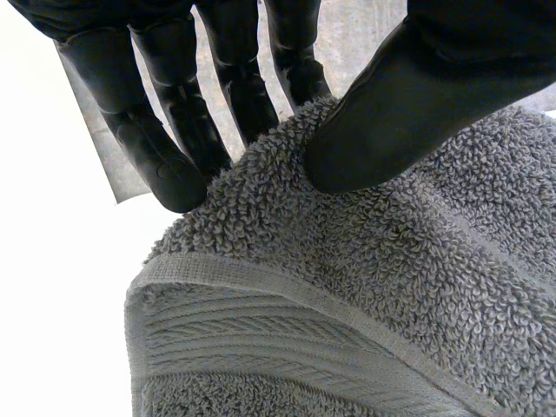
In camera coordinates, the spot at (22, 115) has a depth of 18.7 in.
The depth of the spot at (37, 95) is 20.2 in.
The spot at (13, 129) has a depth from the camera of 17.9 in.
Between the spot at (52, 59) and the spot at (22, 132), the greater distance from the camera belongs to the spot at (52, 59).
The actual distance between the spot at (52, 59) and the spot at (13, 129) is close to 7.1 in.
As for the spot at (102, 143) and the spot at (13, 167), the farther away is the spot at (102, 143).
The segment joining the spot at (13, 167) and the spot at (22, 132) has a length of 2.3 in.
